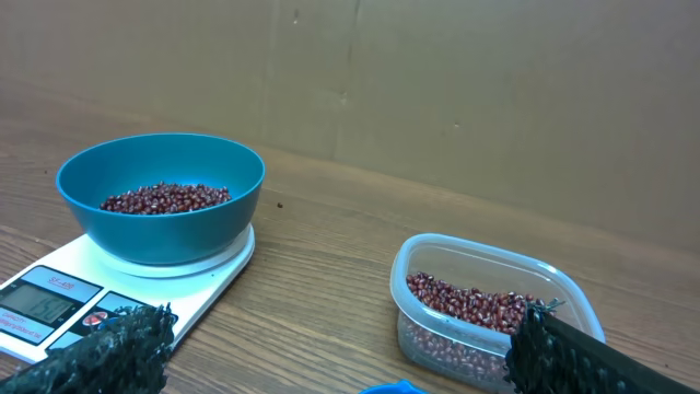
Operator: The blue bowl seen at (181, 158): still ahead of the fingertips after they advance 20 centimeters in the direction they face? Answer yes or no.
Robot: yes
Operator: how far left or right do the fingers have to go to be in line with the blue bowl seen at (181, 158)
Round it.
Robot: 19 centimeters to the left
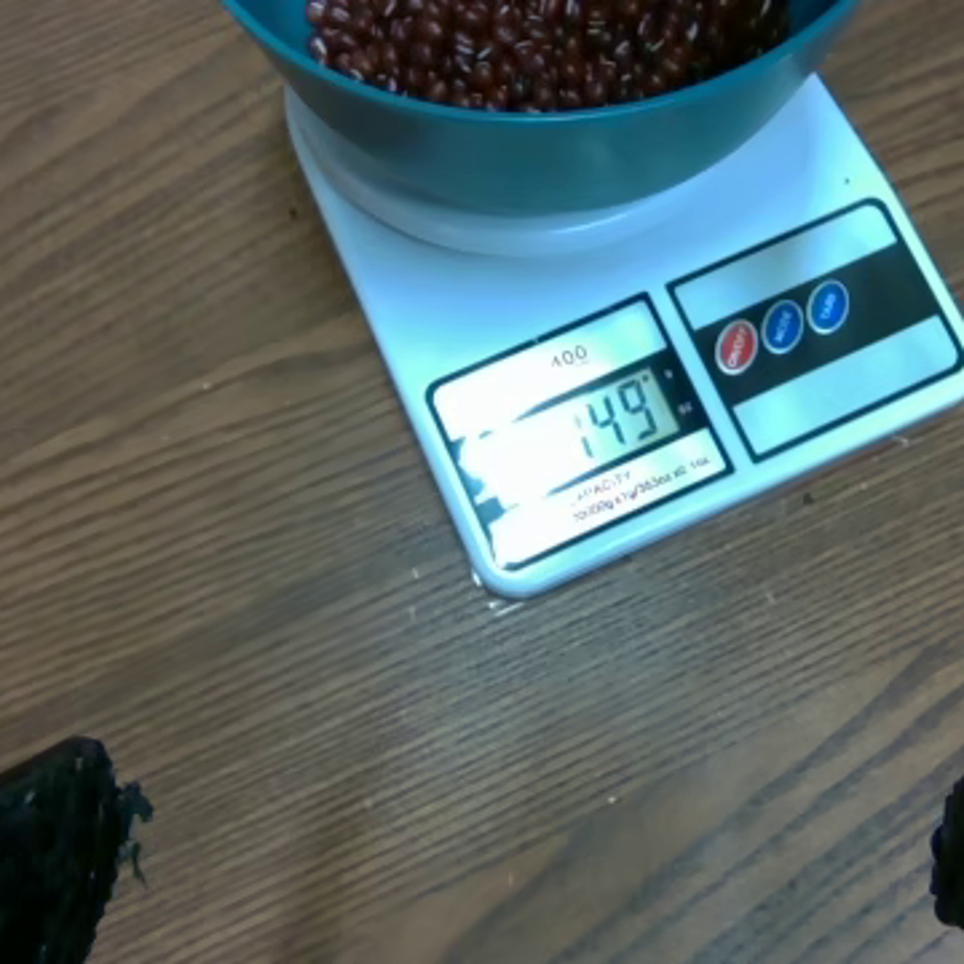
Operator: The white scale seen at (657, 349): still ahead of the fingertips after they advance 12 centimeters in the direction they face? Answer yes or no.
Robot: yes
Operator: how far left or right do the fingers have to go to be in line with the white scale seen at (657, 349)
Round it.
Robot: 3 centimeters to the right
